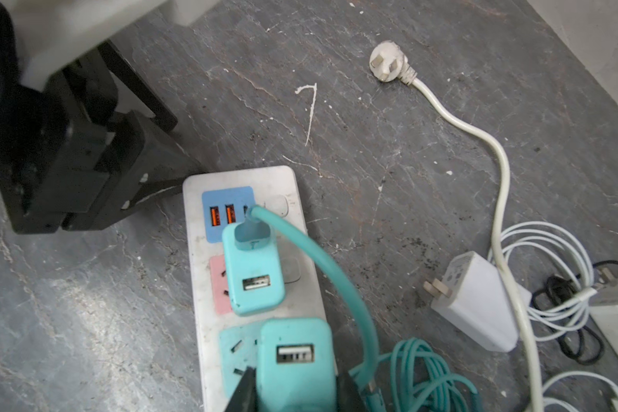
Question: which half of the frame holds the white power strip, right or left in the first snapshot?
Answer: left

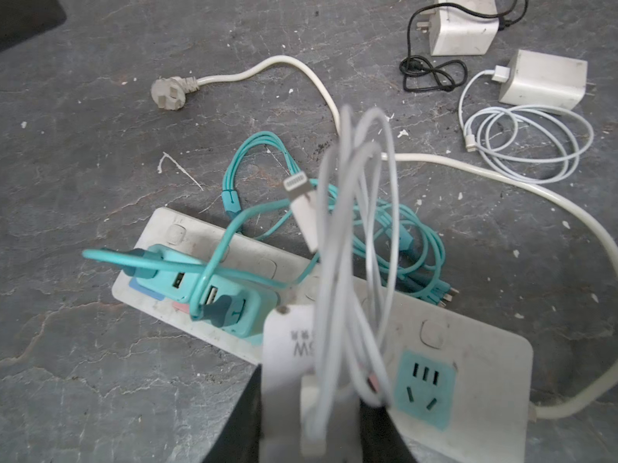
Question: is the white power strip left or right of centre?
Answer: right

